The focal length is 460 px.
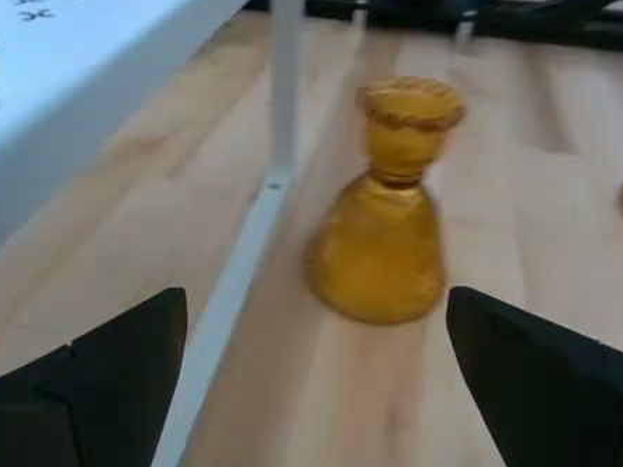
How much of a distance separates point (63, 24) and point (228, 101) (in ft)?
0.909

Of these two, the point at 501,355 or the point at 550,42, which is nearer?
the point at 501,355

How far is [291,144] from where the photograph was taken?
0.273 meters

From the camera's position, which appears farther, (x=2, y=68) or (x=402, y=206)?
(x=402, y=206)

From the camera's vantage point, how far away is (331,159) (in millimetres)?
311

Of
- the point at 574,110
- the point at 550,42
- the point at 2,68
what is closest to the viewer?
the point at 2,68

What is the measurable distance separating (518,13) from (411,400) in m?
0.444

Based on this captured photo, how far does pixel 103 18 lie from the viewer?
0.096 meters

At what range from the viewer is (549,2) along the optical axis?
1.571 feet

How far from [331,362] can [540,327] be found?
0.398 ft

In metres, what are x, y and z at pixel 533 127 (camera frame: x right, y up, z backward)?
(0.169, 0.081, -0.360)

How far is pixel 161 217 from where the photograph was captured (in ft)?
0.835

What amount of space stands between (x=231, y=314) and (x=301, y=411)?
5.5cm

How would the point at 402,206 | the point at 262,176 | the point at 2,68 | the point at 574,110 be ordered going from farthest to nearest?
the point at 574,110 → the point at 262,176 → the point at 402,206 → the point at 2,68

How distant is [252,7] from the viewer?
1.712ft

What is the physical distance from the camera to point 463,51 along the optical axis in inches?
18.35

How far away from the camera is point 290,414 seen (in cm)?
17.7

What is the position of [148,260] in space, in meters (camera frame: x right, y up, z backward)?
(-0.084, -0.014, -0.230)

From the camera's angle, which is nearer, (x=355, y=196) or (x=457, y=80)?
(x=355, y=196)

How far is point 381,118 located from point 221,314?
0.111m

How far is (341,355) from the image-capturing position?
198 millimetres

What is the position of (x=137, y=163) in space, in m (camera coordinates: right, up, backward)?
(-0.115, 0.046, -0.292)

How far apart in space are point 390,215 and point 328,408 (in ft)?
0.269
